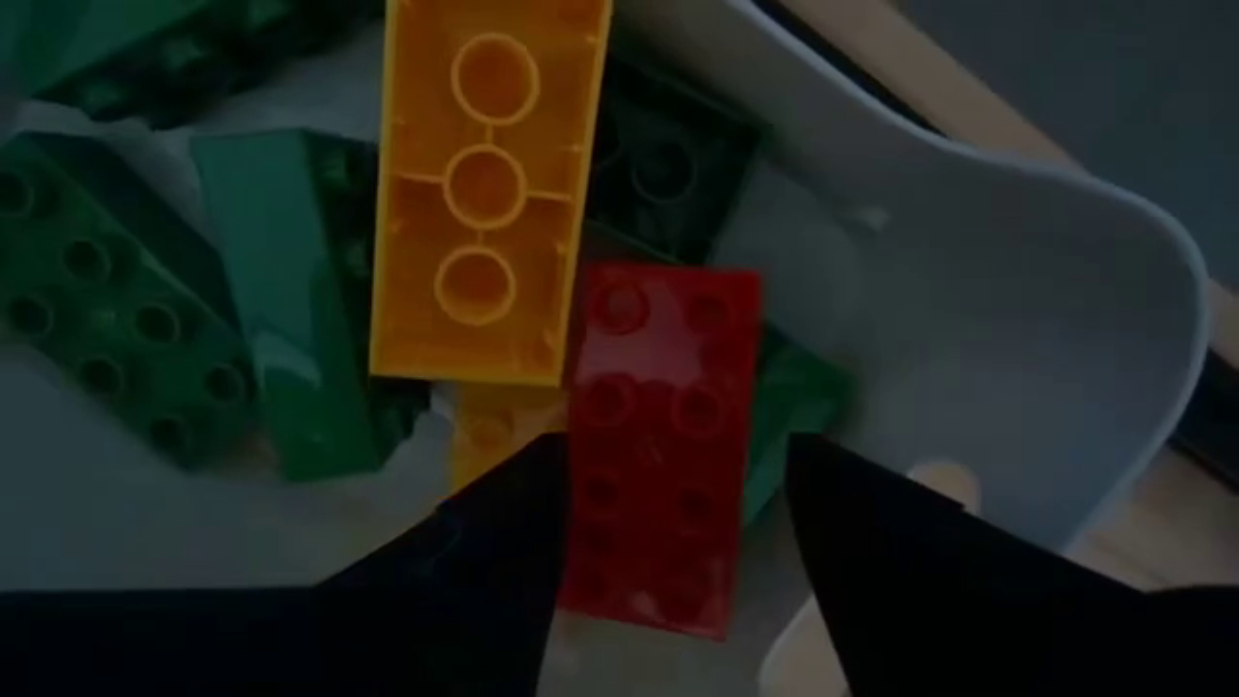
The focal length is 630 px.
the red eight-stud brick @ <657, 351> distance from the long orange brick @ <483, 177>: 4cm
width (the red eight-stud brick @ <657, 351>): 3cm
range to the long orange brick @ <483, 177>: 10cm
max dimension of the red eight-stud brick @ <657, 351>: 6cm
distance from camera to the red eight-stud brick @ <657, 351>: 11cm
